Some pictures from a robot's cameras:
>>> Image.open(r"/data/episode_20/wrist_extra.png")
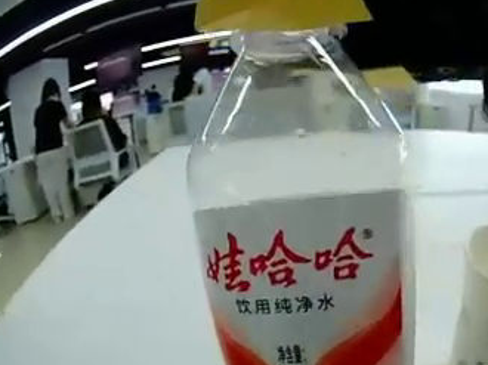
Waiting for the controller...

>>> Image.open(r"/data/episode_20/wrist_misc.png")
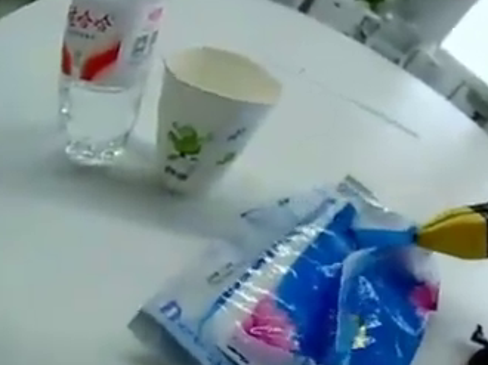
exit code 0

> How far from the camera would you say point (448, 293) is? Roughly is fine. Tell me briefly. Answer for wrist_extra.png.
About 18 cm.
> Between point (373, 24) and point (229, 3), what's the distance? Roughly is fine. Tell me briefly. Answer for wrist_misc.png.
~273 cm
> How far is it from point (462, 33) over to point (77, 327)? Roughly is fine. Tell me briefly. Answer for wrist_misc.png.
Around 442 cm.
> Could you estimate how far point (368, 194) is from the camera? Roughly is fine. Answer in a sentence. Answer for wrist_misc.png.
It's 25 cm away.
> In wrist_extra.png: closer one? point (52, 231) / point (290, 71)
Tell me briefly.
Point (290, 71), by the look of it.
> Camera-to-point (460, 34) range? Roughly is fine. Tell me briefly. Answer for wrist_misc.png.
Looks like 298 cm.
